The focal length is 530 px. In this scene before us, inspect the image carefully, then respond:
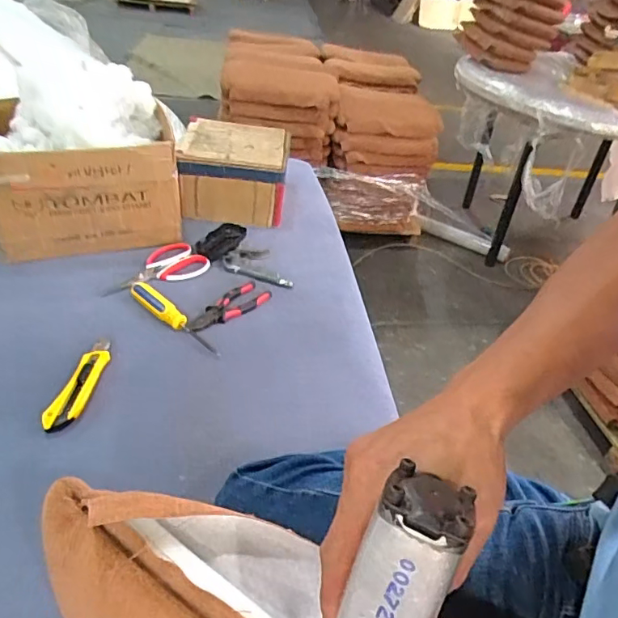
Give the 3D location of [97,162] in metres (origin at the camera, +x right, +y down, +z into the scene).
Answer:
(-0.331, -0.229, 0.822)

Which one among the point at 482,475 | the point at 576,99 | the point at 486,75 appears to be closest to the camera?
the point at 482,475

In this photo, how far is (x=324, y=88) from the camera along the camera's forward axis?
2262 mm

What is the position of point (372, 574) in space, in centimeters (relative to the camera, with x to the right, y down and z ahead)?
(2.9, 12.0, 23.7)

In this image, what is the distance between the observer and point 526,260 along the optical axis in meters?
2.587

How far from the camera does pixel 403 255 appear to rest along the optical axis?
8.369ft

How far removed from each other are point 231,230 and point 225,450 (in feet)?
1.617

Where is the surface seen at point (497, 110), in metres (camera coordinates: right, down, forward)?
(0.884, -0.934, 2.469)

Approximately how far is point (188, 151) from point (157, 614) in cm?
87.3

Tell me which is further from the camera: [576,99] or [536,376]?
[576,99]

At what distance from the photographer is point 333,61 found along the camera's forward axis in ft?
8.422

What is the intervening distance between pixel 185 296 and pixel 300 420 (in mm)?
290

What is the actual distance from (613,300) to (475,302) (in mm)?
2103

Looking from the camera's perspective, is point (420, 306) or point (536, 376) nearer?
point (536, 376)

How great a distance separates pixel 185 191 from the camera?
1.042 metres

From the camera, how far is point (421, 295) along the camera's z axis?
2.360 metres

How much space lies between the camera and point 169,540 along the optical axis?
1.094ft

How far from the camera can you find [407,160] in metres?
2.266

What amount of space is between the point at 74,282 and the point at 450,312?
169.9 cm

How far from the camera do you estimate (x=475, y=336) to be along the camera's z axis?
206.2 centimetres

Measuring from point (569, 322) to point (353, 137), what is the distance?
193.3 cm

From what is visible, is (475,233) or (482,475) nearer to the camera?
(482,475)

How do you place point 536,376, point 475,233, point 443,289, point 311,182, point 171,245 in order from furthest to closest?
point 475,233 > point 443,289 > point 311,182 > point 171,245 > point 536,376
